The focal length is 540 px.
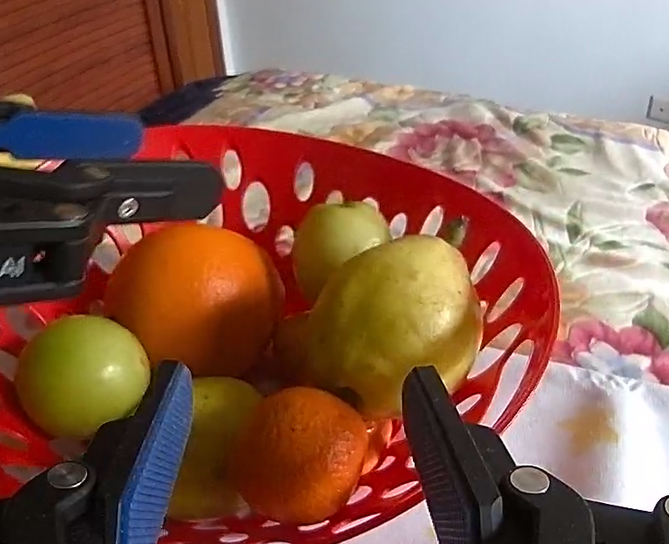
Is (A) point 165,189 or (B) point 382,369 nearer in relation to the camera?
(A) point 165,189

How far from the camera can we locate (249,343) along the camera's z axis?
0.23 metres

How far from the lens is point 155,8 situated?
1087mm

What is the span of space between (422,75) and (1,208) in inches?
80.16

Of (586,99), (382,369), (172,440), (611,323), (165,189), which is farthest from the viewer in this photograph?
(586,99)

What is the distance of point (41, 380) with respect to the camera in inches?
6.93

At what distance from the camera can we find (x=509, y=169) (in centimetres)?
95.0

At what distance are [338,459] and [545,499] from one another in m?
0.09

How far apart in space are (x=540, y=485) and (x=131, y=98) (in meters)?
1.23

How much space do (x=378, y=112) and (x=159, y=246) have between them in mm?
1010

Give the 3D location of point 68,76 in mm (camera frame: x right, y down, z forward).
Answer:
(-529, -387, 928)

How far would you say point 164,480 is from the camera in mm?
93

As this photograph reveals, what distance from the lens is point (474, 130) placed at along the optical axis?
1065 mm

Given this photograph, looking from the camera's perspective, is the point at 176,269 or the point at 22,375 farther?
the point at 176,269

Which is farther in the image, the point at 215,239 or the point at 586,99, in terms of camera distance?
the point at 586,99

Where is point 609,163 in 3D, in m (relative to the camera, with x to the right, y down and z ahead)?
(0.547, -0.204, 0.949)

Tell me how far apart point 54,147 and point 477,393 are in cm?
16.9

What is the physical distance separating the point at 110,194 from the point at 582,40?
190.0 cm

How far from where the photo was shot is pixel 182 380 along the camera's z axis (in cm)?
11.0

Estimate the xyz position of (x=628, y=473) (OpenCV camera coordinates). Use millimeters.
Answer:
(133, 92, 204)

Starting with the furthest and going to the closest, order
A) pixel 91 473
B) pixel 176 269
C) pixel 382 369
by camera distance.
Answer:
pixel 176 269
pixel 382 369
pixel 91 473

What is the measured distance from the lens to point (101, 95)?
1029mm

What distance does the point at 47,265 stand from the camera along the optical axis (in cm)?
9.7
